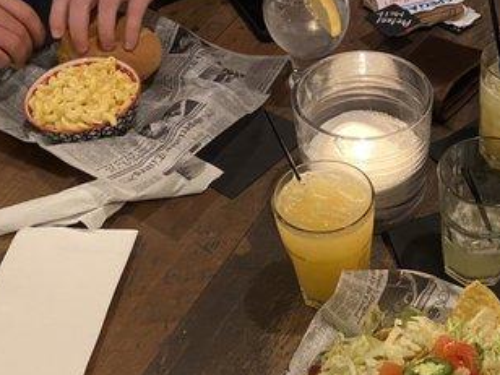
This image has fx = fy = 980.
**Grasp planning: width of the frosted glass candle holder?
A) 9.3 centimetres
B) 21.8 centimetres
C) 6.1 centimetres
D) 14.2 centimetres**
D) 14.2 centimetres

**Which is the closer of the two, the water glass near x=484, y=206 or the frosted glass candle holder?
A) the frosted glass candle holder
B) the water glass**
B) the water glass

